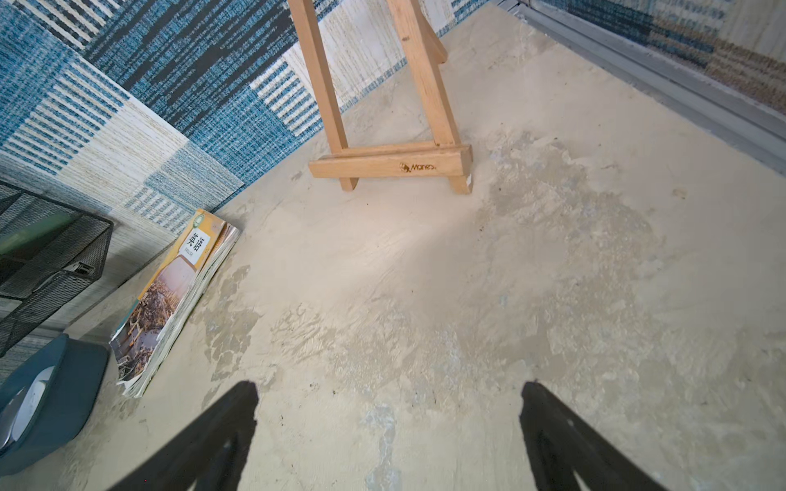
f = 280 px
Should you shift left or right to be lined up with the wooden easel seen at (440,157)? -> The wooden easel seen at (440,157)? right.
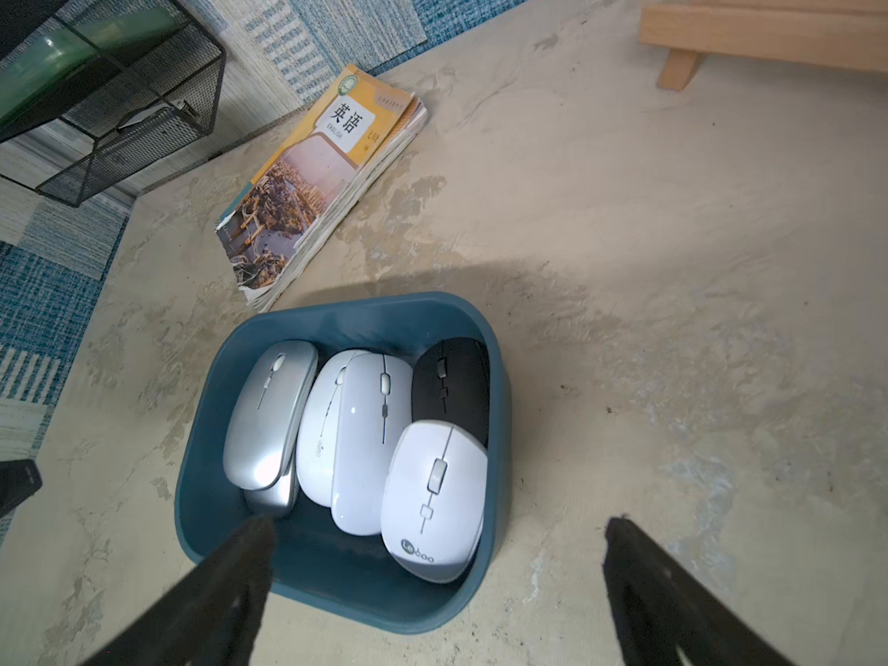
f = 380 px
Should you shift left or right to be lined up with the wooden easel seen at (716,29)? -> The wooden easel seen at (716,29)? right.
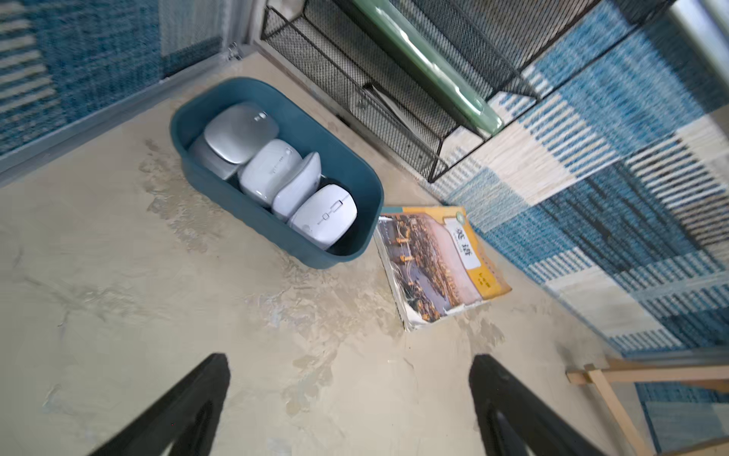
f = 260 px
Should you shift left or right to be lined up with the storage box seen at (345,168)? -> The storage box seen at (345,168)? left.
